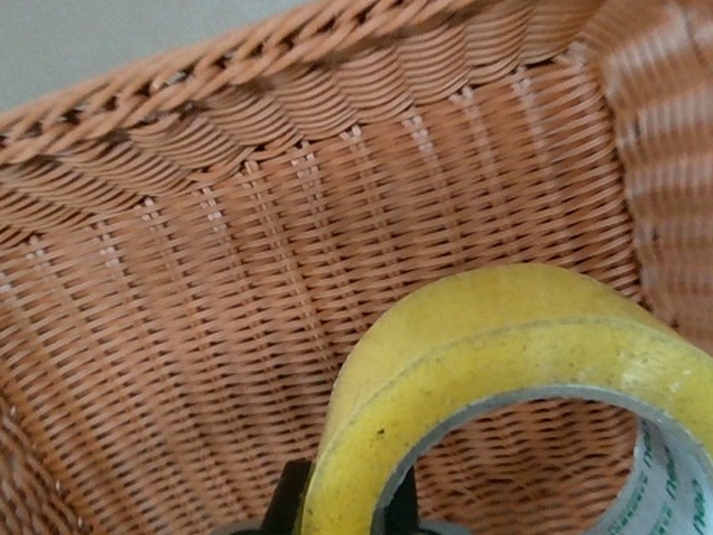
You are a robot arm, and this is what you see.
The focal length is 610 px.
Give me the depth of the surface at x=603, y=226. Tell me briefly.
Depth: 23.6 centimetres.
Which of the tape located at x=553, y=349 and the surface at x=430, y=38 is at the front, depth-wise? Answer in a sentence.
The tape located at x=553, y=349 is nearer the lens.
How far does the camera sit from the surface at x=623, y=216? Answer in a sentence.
The surface at x=623, y=216 sits about 23.5 centimetres away.
